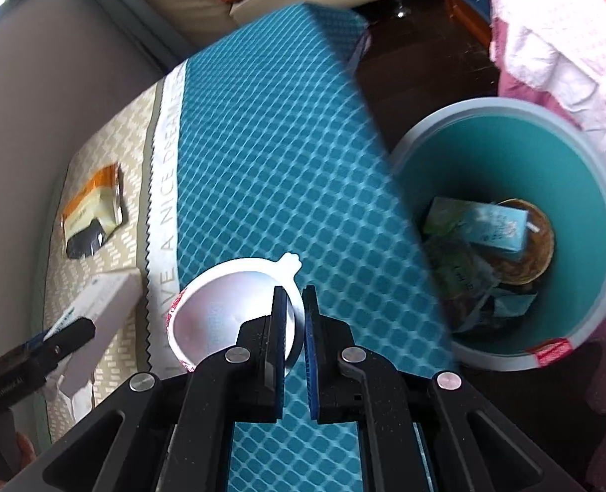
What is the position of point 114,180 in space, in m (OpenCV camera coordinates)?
(-0.239, -0.079, 0.331)

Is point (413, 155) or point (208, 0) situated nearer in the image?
point (413, 155)

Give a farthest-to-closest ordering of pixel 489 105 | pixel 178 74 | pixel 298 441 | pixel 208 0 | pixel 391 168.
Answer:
pixel 208 0 → pixel 178 74 → pixel 489 105 → pixel 391 168 → pixel 298 441

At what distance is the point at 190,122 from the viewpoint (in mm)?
311

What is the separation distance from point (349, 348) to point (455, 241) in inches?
10.83

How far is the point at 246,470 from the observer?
16.8 cm

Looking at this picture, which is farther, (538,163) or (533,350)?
(538,163)

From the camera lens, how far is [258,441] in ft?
0.57

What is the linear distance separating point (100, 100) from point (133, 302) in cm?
79.7

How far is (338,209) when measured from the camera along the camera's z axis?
0.662 feet

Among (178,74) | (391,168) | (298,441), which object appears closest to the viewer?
(298,441)

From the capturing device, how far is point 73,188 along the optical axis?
0.42m

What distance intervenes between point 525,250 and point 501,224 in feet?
0.17

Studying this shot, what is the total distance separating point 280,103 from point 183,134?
0.12 m

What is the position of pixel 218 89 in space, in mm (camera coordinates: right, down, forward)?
(-97, -179, 310)

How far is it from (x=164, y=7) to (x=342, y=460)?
116.2 centimetres

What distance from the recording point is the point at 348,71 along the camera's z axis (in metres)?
0.25

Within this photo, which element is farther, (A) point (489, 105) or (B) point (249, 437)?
(A) point (489, 105)

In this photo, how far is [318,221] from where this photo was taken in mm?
206

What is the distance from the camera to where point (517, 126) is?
230mm

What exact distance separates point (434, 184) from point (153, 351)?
33.4 cm

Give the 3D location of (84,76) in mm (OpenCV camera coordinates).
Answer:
(-640, -481, 625)

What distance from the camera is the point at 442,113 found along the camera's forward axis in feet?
0.80
